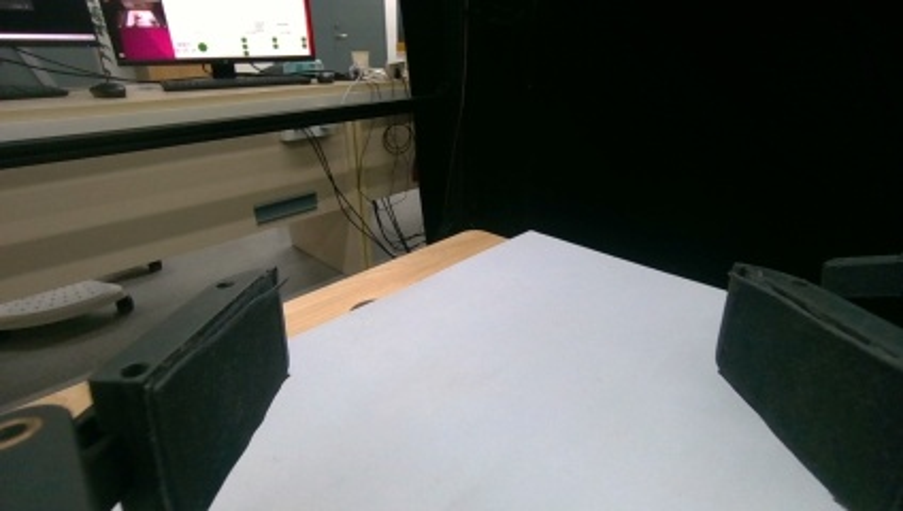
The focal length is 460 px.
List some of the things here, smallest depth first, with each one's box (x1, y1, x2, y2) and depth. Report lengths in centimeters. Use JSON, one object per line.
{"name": "white paper sheet", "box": [213, 232, 839, 511], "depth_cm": 36.0}
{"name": "beige desk", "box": [34, 230, 505, 415], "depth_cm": 49.4}
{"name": "black curtain", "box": [417, 0, 903, 285], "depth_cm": 107.4}
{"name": "beige desk", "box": [0, 83, 415, 300], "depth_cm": 109.1}
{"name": "black keyboard", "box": [0, 85, 68, 100], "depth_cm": 115.0}
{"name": "black computer mouse", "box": [89, 81, 126, 98], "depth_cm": 117.2}
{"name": "black keyboard", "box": [160, 75, 313, 92], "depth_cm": 138.1}
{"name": "computer monitor", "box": [100, 0, 315, 79], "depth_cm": 146.4}
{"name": "white chair base", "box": [0, 281, 134, 330], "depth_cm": 148.3}

